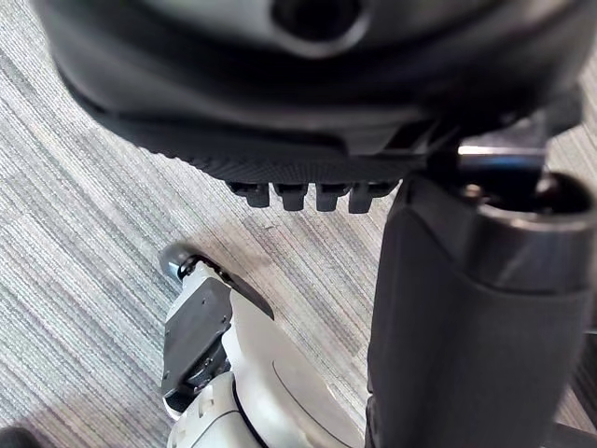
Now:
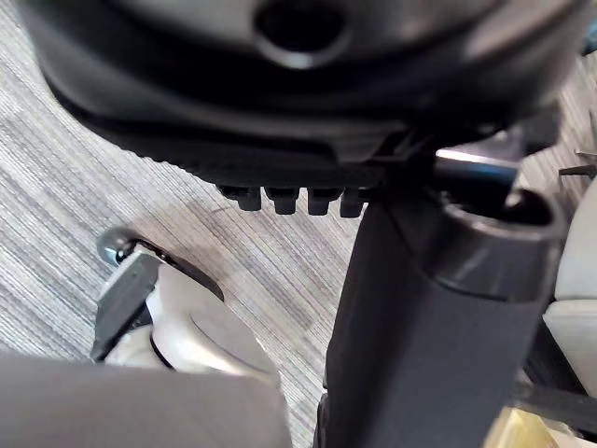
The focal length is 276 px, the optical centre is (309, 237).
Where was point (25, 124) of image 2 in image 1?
[98, 140]
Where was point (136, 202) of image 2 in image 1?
[196, 217]
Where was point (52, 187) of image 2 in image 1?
[121, 201]
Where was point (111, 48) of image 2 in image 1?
moved
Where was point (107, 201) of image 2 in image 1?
[170, 216]
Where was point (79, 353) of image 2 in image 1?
[136, 366]
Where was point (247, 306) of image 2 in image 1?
[296, 326]
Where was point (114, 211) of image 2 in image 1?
[176, 226]
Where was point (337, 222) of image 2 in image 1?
hidden
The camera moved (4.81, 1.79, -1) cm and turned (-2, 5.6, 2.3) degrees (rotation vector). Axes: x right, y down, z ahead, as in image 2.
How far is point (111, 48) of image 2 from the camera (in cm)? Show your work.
Same point in image 1: it moved, so can't triangulate
Estimated depth ≈ 4.2 cm
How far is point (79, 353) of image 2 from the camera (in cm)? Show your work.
Same point in image 1: (136, 366)
Lens distortion: small
With the camera's turn undone = (136, 366) rotated by (2, -5.6, -2.3) degrees = (105, 370)
Shift in x = 105 − 79 = 26 px
Pixels from centre = 105 − 309 = -204 px
Depth = (focal length × move right − pixels from centre × move ahead) ÷ shift = (276 × 4.81 − (-204) × (-1)) ÷ 26 = (1327.56 − 204) ÷ 26 = 1123.56 ÷ 26 = 43.2 cm
